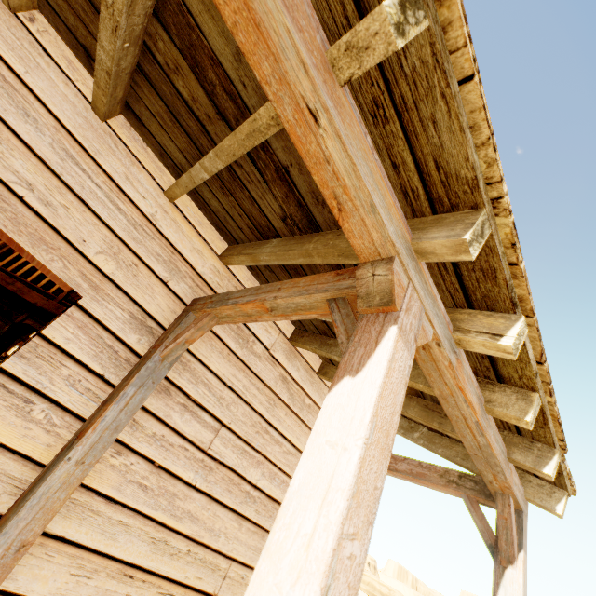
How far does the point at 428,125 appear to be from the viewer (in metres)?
1.01

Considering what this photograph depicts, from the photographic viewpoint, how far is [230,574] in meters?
2.59

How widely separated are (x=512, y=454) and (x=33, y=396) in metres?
3.11

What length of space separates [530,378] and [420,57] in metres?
1.63

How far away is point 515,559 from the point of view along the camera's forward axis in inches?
83.2

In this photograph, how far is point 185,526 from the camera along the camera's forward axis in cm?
235

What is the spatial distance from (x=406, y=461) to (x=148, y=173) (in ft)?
11.8

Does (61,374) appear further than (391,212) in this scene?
Yes

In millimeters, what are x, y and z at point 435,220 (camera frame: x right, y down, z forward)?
(562, -318, 1219)

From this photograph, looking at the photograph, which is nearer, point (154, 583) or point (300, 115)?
point (300, 115)

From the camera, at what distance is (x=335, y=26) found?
97 centimetres

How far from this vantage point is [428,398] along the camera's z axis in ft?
8.56

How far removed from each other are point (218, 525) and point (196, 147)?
301cm

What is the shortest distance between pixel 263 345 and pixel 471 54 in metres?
2.70

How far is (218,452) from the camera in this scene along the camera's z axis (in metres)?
2.62

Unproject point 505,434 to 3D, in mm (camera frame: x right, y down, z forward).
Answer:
(1505, 991, 2164)

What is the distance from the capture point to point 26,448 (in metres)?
1.74

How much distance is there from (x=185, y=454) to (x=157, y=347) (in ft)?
3.06

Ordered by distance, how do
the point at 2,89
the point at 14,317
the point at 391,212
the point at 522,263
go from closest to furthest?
the point at 391,212 < the point at 522,263 < the point at 2,89 < the point at 14,317

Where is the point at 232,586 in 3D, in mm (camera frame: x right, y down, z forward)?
(-570, 2503, 2588)

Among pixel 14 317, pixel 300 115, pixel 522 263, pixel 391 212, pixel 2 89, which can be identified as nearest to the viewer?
pixel 300 115

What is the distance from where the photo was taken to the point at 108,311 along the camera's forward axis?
212cm

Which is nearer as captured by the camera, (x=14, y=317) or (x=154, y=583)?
(x=154, y=583)
